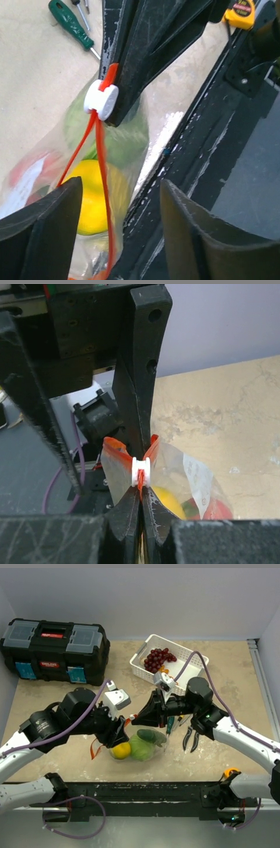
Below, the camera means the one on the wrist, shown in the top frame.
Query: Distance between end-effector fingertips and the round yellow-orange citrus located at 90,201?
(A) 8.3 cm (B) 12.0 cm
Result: (A) 8.3 cm
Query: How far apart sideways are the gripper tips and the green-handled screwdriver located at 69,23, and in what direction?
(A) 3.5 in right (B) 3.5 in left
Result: (B) 3.5 in left
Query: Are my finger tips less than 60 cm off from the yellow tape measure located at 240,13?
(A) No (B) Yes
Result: (B) Yes
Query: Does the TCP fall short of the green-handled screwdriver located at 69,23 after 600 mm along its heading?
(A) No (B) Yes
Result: (A) No
